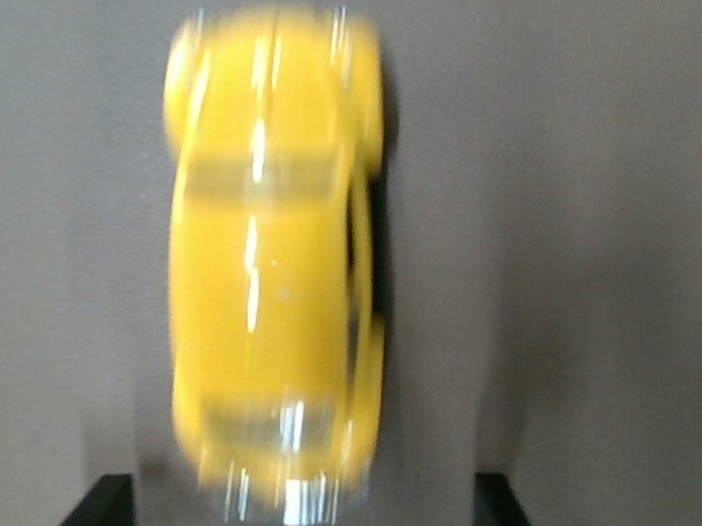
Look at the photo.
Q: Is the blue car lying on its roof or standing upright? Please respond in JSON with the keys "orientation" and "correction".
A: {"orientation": "upright", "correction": "The car is yellow, not blue."}
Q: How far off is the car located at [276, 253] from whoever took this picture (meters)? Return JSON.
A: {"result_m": 0.119}
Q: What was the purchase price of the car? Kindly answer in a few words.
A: Cannot be determined from the photo.
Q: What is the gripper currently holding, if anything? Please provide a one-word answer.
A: Nothing
